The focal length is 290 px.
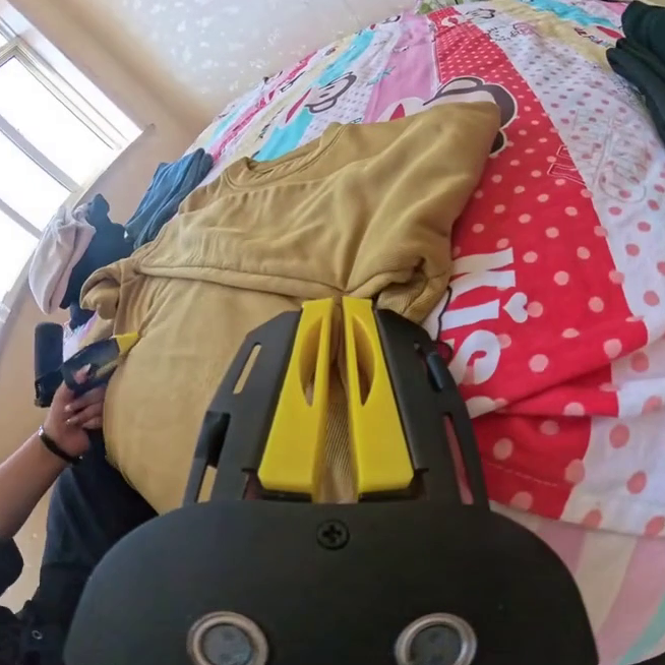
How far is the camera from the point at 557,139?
0.452ft

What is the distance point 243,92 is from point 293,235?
1.635 m

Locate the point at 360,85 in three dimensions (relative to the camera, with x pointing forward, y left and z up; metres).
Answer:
(0.377, -0.048, 0.420)

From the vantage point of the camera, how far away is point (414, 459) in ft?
0.213

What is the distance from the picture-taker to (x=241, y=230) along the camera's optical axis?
252 millimetres

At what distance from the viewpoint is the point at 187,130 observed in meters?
1.407

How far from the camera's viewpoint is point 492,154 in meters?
0.162

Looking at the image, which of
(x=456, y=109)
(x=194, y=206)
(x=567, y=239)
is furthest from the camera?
(x=194, y=206)

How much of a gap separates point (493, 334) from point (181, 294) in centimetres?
26.2

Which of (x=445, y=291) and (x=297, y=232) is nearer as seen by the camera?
(x=445, y=291)

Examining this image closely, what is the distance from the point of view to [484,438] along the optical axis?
0.292ft

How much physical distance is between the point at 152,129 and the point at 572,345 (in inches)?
81.17

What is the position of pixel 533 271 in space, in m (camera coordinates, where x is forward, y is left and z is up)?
(0.110, -0.092, 0.026)

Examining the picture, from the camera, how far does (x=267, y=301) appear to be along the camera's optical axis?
19.3 cm

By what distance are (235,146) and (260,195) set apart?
392mm

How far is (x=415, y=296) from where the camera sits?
133 mm

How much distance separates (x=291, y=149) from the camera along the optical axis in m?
0.362

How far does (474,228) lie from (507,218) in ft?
0.067

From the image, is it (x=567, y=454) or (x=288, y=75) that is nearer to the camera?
(x=567, y=454)

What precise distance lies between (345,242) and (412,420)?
0.430 ft

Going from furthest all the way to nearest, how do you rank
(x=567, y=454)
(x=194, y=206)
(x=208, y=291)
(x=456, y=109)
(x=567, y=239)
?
(x=194, y=206)
(x=208, y=291)
(x=456, y=109)
(x=567, y=239)
(x=567, y=454)

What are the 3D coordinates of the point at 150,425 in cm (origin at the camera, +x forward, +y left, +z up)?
(19.2, 14.1, -7.4)

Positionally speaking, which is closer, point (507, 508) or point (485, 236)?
point (507, 508)
